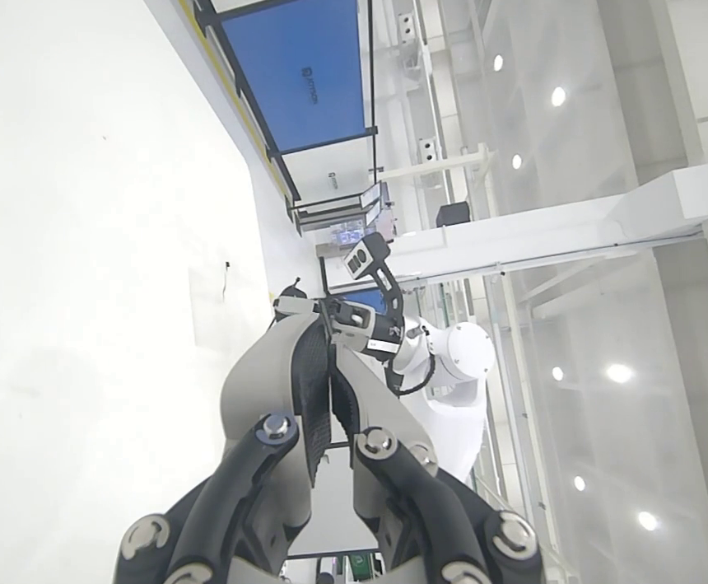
In the depth comparison of the spot at pixel (112, 504) and the spot at pixel (398, 63), the closer one is the spot at pixel (112, 504).
The straight-line distance between the spot at pixel (562, 355) and the spot at pixel (446, 94) is 11 feet.
From the lens, the spot at pixel (502, 123) is about 15 feet away.
Out of the spot at pixel (442, 307) and the spot at pixel (562, 355), closest to the camera is the spot at pixel (562, 355).
